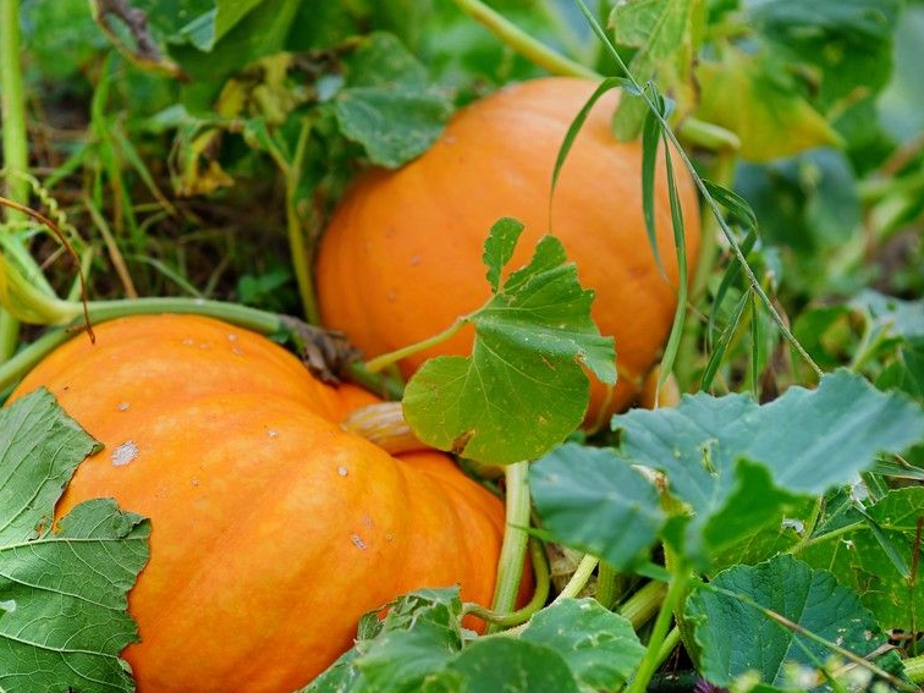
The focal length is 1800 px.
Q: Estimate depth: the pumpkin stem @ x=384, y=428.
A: 118.0 cm
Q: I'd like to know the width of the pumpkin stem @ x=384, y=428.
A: 3.0 cm
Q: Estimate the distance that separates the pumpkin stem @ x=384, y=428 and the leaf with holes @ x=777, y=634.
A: 31.1 cm
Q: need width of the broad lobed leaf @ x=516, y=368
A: 12.2 cm
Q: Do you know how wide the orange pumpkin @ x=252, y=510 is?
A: 29.4 cm
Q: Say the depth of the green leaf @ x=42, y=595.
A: 104.5 cm
